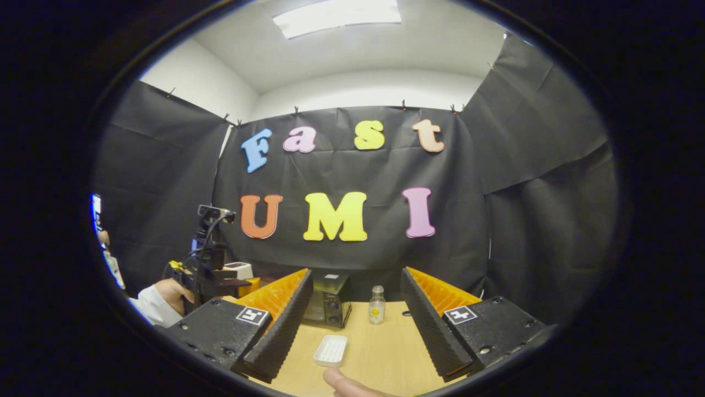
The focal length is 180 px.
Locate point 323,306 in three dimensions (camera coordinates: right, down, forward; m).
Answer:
(-0.108, 0.415, 0.514)

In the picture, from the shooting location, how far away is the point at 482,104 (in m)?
0.728

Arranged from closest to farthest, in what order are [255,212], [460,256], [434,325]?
[434,325] < [460,256] < [255,212]

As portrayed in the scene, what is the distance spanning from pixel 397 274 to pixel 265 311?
92.4 centimetres

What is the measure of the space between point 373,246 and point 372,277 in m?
0.191

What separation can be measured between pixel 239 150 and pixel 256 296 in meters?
1.429

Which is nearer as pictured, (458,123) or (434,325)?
(434,325)

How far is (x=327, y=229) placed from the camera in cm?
96.1

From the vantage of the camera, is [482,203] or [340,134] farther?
[340,134]

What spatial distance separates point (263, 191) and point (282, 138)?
1.485 ft

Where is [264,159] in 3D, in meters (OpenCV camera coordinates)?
(-0.622, -0.332, 1.078)

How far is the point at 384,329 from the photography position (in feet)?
1.585

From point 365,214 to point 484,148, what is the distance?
0.867 metres

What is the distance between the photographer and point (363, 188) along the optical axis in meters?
1.015

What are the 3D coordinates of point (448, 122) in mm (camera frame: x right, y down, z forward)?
(683, -653, 1035)

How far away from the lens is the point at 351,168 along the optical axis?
41.17 inches

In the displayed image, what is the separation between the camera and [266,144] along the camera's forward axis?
3.651 ft

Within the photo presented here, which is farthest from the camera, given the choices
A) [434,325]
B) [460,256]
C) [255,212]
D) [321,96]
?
[321,96]

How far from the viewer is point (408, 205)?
3.117 feet

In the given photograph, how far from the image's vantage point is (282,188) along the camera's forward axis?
1.035 metres

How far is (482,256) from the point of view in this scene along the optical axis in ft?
2.542

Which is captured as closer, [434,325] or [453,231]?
[434,325]

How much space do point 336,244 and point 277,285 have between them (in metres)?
0.845
